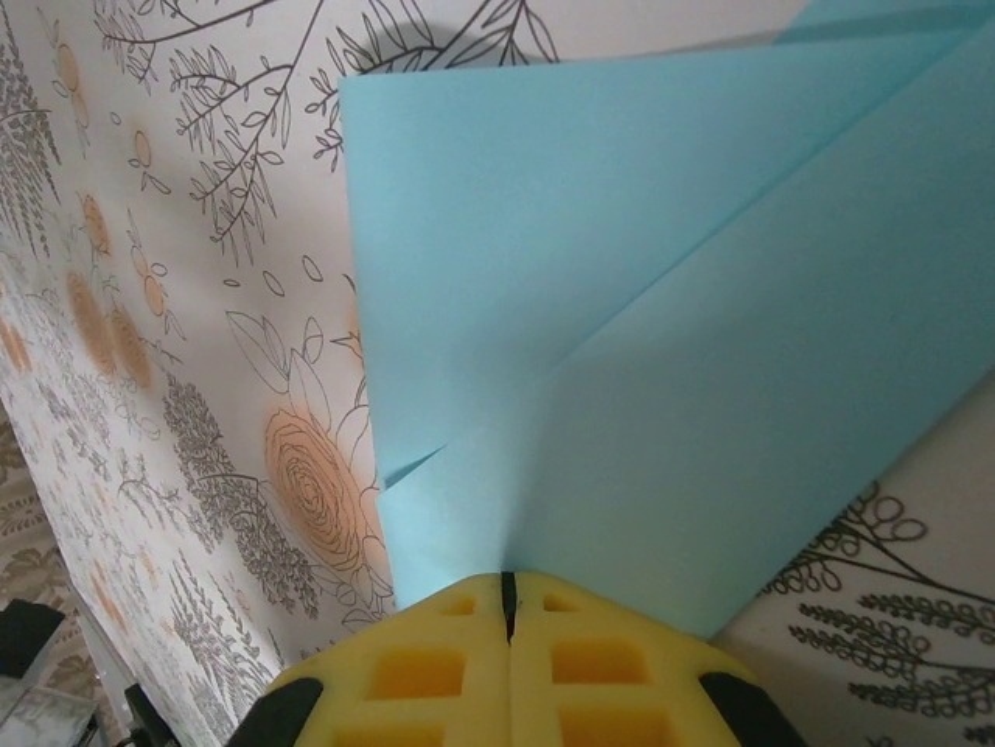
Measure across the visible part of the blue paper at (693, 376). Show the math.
Physical span ~ 6.1 cm
Endpoints: (667, 57), (715, 630)
Apparent span = sqrt((715 - 667)**2 + (630 - 57)**2) = 575 px
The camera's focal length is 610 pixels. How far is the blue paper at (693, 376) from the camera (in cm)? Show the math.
Depth = focal length * physical span / apparent span = 610 * 6.1 / 575 = 6.5 cm
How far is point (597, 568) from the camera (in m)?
0.080
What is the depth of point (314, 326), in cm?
11.2
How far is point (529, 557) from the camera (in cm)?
8.8
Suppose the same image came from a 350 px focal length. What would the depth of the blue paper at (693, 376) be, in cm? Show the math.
Depth = focal length * physical span / apparent span = 350 * 6.1 / 575 = 3.7 cm
